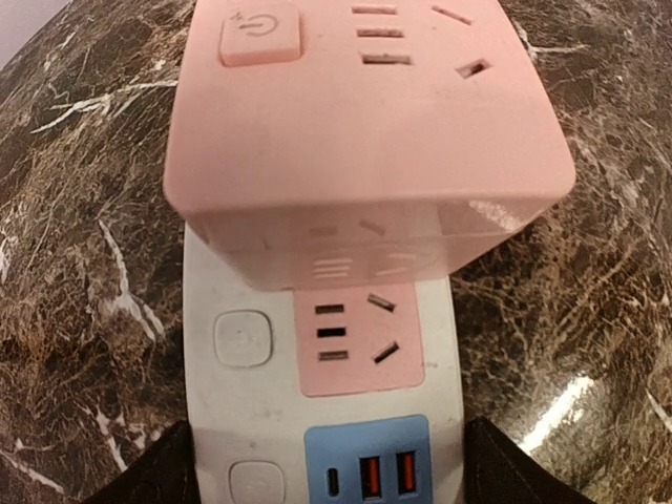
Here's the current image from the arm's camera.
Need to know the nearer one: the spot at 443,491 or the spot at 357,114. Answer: The spot at 357,114, by the look of it.
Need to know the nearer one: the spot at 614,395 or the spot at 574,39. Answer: The spot at 614,395, by the look of it.
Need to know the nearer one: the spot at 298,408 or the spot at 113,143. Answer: The spot at 298,408, by the look of it.
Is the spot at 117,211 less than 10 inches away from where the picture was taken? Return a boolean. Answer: True
